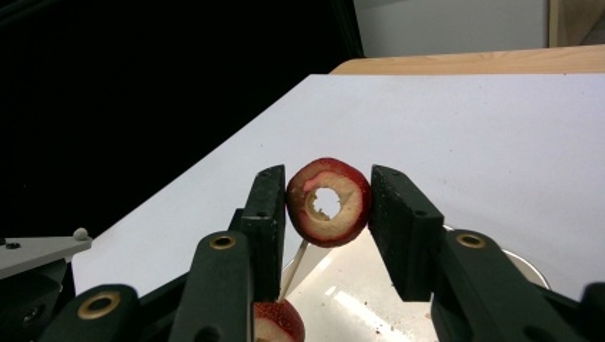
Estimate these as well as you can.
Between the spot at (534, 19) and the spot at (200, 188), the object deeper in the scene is the spot at (534, 19).
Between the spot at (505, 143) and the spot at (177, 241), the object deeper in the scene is the spot at (177, 241).
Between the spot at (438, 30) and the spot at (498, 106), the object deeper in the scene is the spot at (438, 30).
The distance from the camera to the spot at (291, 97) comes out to 575 mm.
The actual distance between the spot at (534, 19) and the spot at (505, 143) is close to 1120 mm.
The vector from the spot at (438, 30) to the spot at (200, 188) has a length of 1234 mm.
